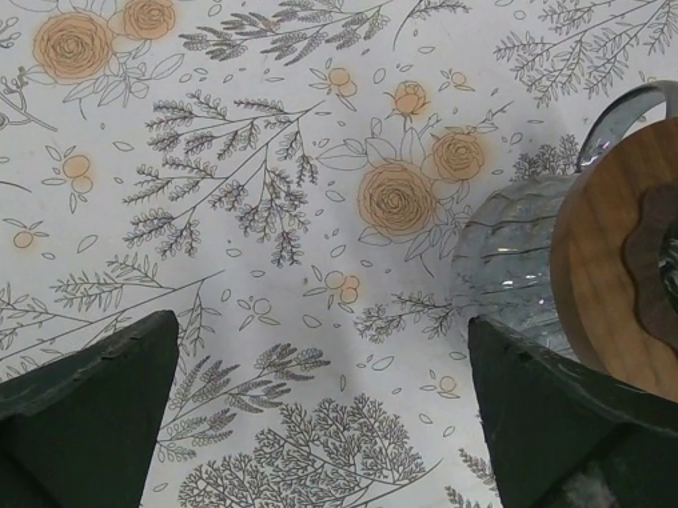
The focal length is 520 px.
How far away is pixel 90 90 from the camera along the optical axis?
0.257 meters

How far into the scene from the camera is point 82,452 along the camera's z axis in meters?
0.091

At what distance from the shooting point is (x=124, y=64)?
0.860 ft

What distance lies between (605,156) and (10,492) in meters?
0.166

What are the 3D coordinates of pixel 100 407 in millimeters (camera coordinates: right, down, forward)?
(-46, 29, 98)

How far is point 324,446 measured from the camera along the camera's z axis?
234mm

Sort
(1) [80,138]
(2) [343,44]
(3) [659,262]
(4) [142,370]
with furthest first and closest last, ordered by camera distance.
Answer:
(2) [343,44] → (1) [80,138] → (3) [659,262] → (4) [142,370]

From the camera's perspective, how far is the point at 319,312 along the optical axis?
0.808 feet

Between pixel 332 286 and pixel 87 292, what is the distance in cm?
11.4

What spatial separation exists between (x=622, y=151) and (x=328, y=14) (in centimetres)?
18.0

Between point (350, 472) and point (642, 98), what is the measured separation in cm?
20.2

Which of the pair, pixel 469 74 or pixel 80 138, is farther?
pixel 469 74

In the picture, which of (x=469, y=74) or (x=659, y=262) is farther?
(x=469, y=74)

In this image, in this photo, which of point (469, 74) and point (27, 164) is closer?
point (27, 164)

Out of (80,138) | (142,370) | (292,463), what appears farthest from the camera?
(80,138)

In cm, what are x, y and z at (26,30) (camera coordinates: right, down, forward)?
(-16.0, -11.5, 26.0)

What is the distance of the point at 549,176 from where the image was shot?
25.5 centimetres

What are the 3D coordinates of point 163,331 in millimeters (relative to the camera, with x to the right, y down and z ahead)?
(-46, 20, 135)

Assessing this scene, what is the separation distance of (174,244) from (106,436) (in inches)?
6.09

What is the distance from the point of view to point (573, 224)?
0.503 ft

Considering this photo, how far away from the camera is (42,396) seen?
8.3 centimetres

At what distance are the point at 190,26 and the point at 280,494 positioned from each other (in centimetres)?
23.6

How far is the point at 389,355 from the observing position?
0.806ft
